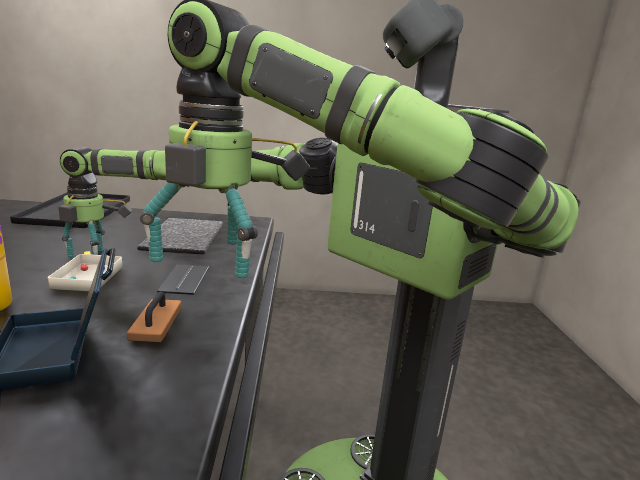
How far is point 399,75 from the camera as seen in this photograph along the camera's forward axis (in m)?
2.40

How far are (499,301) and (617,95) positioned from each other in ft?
4.46

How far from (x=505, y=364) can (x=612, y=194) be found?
1026 mm

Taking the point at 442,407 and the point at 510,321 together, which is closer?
the point at 442,407

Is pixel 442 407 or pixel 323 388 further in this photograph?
pixel 323 388

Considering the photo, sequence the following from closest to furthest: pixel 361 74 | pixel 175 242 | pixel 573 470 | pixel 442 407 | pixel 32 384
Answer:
pixel 361 74
pixel 32 384
pixel 442 407
pixel 175 242
pixel 573 470

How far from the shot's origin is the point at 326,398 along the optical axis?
5.995 ft

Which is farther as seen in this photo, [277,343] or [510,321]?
[510,321]

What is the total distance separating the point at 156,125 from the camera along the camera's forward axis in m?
2.45

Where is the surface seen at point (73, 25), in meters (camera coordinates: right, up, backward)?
(-1.294, 1.126, -2.276)

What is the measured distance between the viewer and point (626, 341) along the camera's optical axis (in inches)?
80.97

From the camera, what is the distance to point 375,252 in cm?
77.4

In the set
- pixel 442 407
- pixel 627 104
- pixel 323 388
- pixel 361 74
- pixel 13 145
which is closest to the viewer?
pixel 361 74

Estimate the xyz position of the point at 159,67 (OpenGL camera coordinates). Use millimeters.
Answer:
(-871, 936, -2353)

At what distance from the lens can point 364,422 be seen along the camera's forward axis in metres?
1.71

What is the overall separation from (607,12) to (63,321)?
9.418 feet

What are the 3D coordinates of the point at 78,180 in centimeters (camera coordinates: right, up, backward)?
(-55.8, 13.7, -100.2)

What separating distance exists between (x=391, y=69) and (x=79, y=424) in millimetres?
2280

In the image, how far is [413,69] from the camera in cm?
239.0

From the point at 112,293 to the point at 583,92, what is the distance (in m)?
2.64

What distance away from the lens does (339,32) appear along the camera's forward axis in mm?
2320

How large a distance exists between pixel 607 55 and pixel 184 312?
258.1cm

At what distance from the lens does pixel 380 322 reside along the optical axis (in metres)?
2.48
